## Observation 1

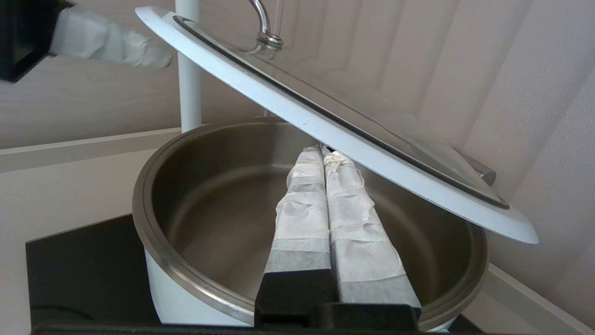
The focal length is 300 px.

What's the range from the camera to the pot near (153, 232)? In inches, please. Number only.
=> 8.5
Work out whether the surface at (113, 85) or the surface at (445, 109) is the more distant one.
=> surface at (113, 85)
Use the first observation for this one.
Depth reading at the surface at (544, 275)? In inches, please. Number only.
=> 13.6
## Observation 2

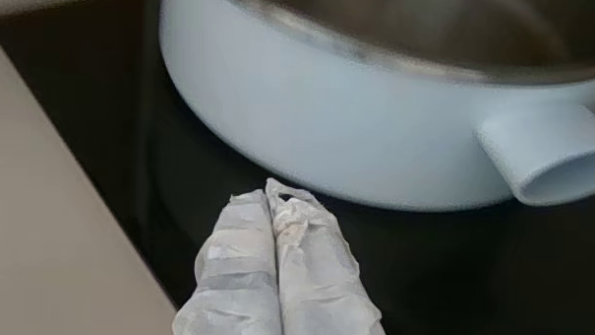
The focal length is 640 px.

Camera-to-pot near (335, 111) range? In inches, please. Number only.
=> 14.9
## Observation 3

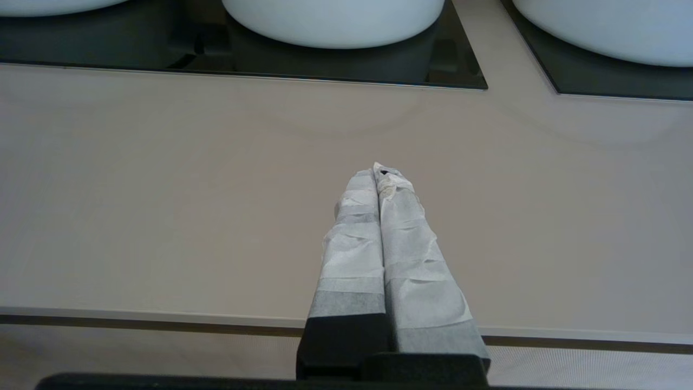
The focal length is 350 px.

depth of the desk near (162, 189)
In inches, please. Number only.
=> 10.9
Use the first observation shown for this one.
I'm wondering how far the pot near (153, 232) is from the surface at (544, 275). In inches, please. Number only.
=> 16.6
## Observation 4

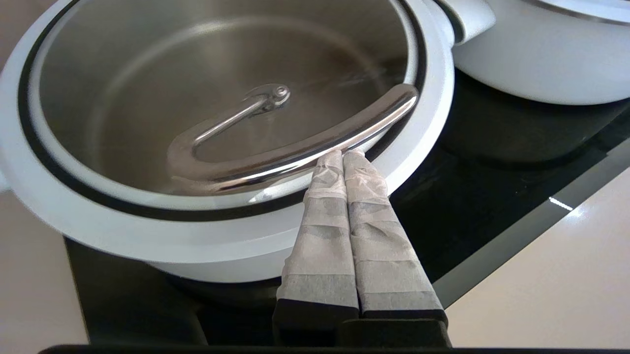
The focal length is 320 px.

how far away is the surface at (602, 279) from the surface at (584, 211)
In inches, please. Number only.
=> 2.7
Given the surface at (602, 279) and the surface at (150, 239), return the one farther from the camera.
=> surface at (602, 279)
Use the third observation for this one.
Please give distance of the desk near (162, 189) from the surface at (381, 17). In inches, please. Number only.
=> 11.5
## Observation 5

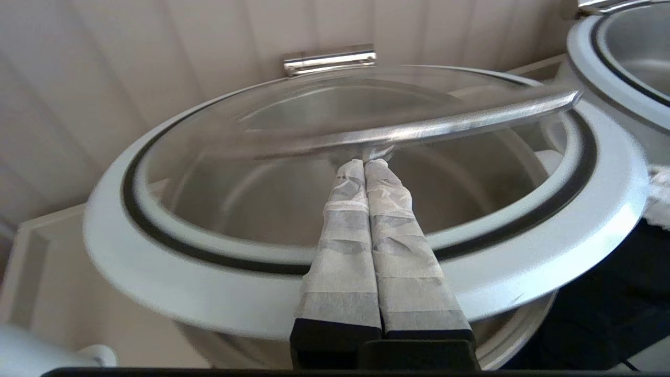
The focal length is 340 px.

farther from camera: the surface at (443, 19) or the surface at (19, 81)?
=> surface at (443, 19)
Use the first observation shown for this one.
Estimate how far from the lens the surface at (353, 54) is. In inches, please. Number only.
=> 20.6
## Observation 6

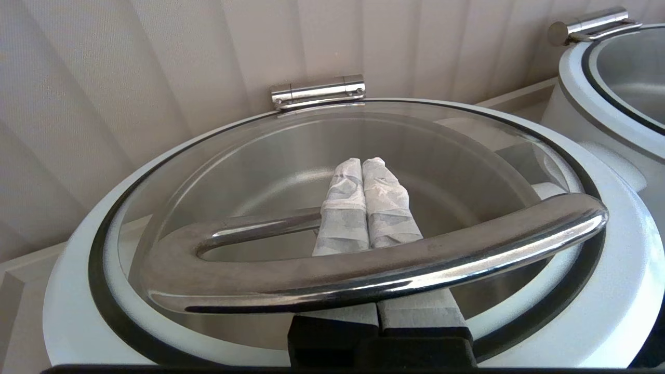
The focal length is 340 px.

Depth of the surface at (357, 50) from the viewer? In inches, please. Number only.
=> 16.9
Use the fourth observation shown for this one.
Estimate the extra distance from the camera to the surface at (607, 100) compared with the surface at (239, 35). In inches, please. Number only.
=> 2.0
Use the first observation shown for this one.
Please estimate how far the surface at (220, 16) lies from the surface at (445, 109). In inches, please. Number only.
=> 17.1
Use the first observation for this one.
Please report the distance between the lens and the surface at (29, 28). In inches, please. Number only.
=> 7.3
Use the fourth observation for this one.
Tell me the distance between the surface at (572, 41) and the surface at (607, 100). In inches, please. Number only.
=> 4.8
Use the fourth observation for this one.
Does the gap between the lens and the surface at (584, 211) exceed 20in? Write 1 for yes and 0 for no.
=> 0
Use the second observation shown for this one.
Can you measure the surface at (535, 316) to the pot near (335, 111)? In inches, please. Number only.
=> 6.4
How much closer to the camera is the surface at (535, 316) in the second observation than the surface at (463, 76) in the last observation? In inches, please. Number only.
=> 6.5
